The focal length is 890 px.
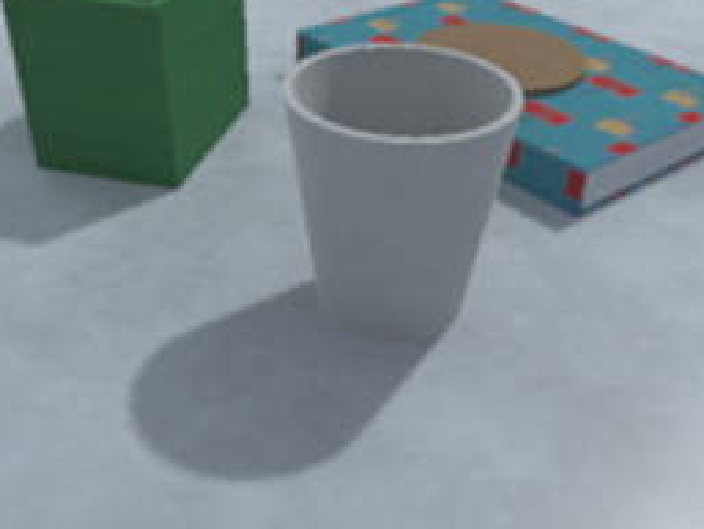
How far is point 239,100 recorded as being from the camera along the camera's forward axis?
0.441 metres

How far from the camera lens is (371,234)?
27.1cm

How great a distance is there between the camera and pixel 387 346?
0.300 m

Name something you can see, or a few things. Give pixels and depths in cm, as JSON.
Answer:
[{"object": "bin", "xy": [130, 56], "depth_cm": 35.4}, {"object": "book", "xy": [584, 124], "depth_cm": 39.7}, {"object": "cup", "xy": [398, 193], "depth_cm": 25.9}, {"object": "coaster", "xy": [516, 53], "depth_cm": 45.4}]

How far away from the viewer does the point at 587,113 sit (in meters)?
0.407

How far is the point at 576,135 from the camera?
388 millimetres

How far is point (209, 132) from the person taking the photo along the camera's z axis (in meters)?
0.408

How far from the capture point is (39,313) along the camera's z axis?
0.310 meters

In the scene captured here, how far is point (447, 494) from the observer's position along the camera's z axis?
0.246 metres
